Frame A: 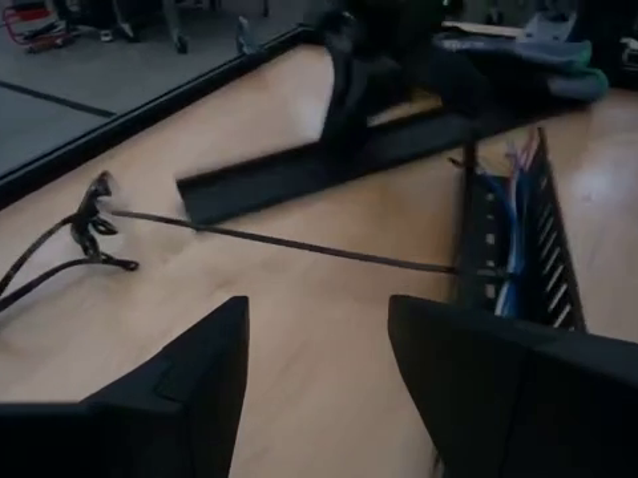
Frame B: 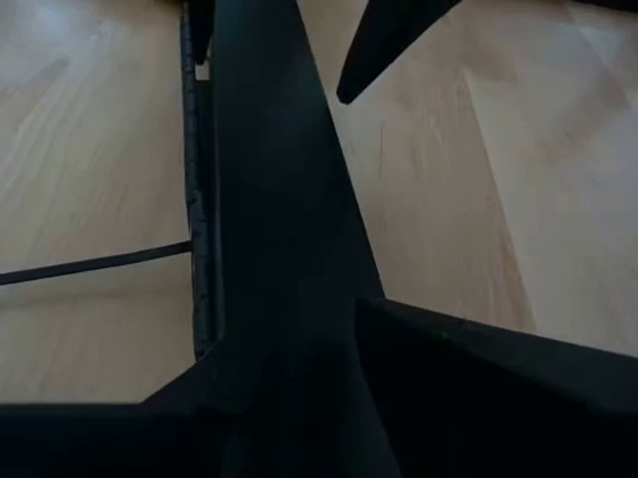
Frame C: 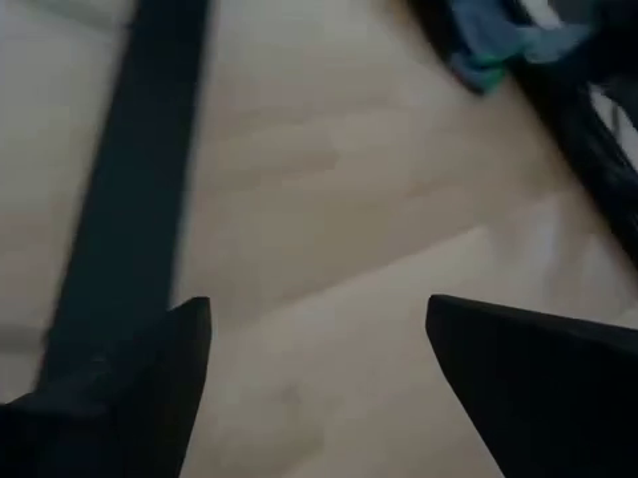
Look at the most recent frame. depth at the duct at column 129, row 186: 26 centimetres.
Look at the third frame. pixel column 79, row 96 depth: 26 centimetres.
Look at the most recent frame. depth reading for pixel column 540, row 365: 8 centimetres.
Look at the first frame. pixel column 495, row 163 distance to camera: 38 centimetres.
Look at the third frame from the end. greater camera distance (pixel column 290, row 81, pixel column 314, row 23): Pixel column 290, row 81.
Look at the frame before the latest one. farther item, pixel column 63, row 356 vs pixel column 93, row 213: Pixel column 93, row 213.
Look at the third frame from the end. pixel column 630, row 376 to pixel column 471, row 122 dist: 41 centimetres.
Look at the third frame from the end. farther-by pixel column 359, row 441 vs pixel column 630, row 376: 14 centimetres.
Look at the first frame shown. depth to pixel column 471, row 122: 42 centimetres.
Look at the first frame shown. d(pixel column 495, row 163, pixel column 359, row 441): 27 centimetres.
